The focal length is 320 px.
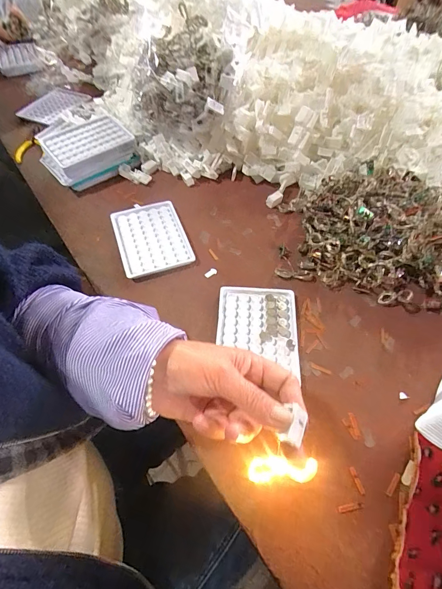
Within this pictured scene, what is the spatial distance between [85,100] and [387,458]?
857mm

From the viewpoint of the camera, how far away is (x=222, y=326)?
395mm

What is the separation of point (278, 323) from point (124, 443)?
14.00 inches

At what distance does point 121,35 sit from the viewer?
0.844 metres

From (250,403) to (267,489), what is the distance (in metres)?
0.111

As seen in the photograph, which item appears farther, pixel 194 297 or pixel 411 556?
pixel 194 297

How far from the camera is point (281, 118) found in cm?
50.8

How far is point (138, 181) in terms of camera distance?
551 millimetres

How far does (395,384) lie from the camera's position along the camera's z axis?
35.2 cm

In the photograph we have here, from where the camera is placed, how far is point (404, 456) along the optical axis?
312 mm

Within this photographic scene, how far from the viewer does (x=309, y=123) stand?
51.1cm

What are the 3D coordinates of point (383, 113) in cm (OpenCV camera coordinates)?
(26.8, -29.8, 52.8)

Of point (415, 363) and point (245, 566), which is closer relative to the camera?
point (415, 363)

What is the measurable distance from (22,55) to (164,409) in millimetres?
1021

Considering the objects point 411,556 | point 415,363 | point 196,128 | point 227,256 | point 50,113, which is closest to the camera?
point 411,556

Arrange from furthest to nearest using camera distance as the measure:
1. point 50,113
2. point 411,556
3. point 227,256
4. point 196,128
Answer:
point 50,113 → point 196,128 → point 227,256 → point 411,556

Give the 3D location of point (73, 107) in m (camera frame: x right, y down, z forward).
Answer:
(-0.322, -0.408, 0.699)

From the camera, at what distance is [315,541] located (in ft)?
0.901

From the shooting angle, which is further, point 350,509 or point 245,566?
point 245,566

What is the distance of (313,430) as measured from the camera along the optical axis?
320 mm

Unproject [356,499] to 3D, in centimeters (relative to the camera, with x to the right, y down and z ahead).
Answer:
(12.3, 18.6, 29.0)

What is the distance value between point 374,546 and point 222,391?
0.193 metres

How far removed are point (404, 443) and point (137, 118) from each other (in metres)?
0.632
